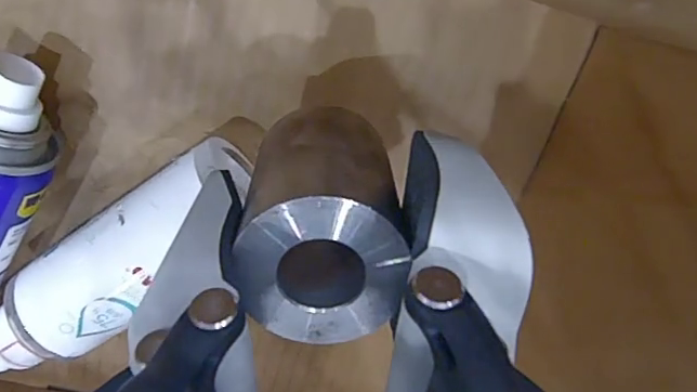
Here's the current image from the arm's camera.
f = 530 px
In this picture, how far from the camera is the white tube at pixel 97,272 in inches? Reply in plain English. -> About 6.5in.
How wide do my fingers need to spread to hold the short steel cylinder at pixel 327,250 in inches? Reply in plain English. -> That'd be about 1.2in.
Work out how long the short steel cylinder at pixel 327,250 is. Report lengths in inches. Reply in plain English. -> Around 2.1in, longest side.
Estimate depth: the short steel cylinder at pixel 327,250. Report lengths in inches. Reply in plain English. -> Its depth is about 4.1in.
